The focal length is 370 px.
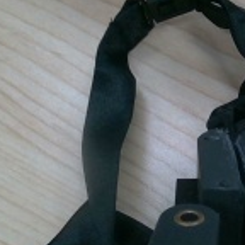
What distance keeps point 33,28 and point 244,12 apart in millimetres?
88

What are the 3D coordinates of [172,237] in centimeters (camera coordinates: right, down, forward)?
(0.9, 2.1, 6.5)

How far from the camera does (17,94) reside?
0.487 feet

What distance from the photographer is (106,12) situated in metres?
0.16

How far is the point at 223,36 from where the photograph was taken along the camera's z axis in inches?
5.45

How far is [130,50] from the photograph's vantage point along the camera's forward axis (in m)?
0.14

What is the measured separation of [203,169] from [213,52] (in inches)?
2.65

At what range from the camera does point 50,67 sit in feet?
0.50

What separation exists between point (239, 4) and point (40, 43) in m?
0.08

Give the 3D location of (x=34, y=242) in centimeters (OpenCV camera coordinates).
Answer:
(-2.6, 3.7, 11.9)

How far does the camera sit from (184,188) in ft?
0.29

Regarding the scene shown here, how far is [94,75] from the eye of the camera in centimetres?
14.2

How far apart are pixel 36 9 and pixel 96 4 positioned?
0.03 m

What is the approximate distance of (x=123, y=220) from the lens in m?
0.09

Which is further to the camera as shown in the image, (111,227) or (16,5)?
(16,5)

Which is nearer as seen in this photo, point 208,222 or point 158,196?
point 208,222

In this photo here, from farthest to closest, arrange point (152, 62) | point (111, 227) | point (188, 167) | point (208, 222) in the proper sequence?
point (152, 62), point (188, 167), point (111, 227), point (208, 222)

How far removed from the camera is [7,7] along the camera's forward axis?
17.3cm

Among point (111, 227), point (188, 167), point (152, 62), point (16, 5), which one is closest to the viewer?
point (111, 227)

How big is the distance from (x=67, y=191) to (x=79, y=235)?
0.03m

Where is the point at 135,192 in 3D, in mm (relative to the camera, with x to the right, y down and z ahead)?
(4, 21, 109)

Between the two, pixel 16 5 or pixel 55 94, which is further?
pixel 16 5

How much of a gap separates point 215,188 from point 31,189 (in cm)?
7.2
